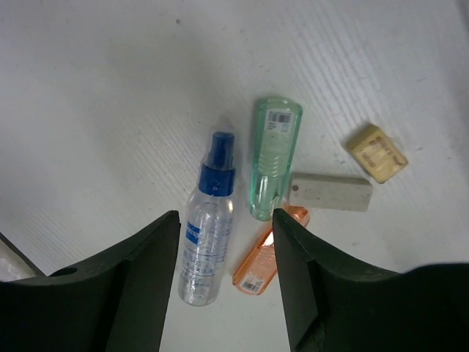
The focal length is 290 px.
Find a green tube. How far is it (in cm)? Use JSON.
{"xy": [279, 114], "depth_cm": 17.4}
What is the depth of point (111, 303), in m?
0.07
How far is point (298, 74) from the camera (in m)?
0.18
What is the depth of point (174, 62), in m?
0.18
